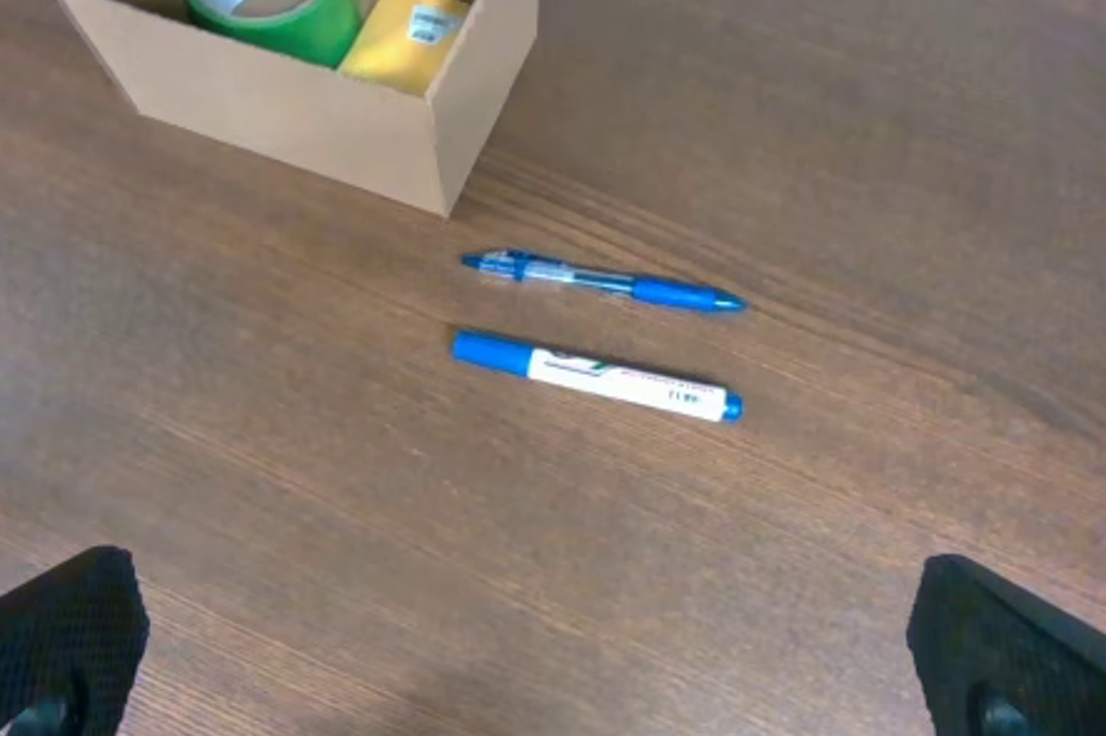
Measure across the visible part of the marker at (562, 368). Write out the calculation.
Actual size ≈ 13.9 cm
Edge pixels: (455, 344), (742, 410)
Apparent size = √((742 − 455)² + (410 − 344)²) = 294 px
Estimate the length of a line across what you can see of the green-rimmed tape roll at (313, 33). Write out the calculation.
Actual size ≈ 8.5 cm
Edge pixels: (193, 17), (354, 3)
Apparent size = √((354 − 193)² + (17 − 3)²) = 162 px
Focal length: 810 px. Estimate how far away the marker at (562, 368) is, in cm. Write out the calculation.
Distance from the camera = focal length × actual size ÷ apparent size = 810 × 13.9 ÷ 294 = 38.3 cm
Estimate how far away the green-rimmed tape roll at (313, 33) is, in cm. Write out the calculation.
Distance from the camera = focal length × actual size ÷ apparent size = 810 × 8.5 ÷ 162 = 42.5 cm
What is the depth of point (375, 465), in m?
0.378
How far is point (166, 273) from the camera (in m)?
0.417
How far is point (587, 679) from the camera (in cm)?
34.2
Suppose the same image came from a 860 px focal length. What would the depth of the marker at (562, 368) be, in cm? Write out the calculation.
Distance from the camera = focal length × actual size ÷ apparent size = 860 × 13.9 ÷ 294 = 40.7 cm
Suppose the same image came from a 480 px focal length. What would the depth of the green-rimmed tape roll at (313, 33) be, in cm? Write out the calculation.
Distance from the camera = focal length × actual size ÷ apparent size = 480 × 8.5 ÷ 162 = 25.2 cm
